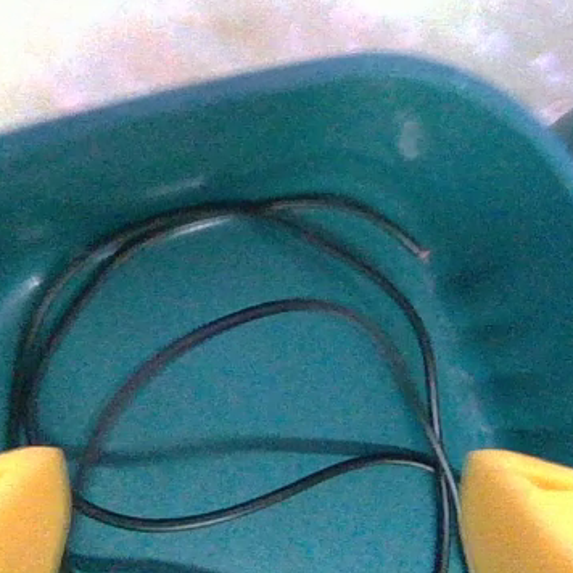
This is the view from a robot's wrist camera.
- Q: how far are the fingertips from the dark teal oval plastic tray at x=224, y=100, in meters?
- Around 0.067 m.
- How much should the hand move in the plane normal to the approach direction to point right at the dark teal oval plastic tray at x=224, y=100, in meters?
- Left: 0.009 m, up: 0.036 m.
